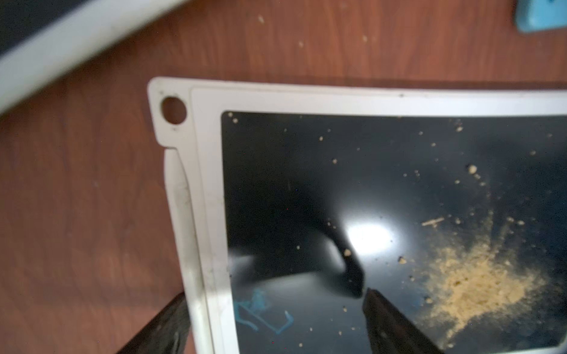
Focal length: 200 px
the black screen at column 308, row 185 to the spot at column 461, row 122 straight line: 66 mm.
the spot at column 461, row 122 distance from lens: 84 mm.
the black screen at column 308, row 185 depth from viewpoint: 84 mm.
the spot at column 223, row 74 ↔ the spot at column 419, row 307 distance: 145 mm.
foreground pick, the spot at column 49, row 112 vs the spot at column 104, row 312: The spot at column 49, row 112.
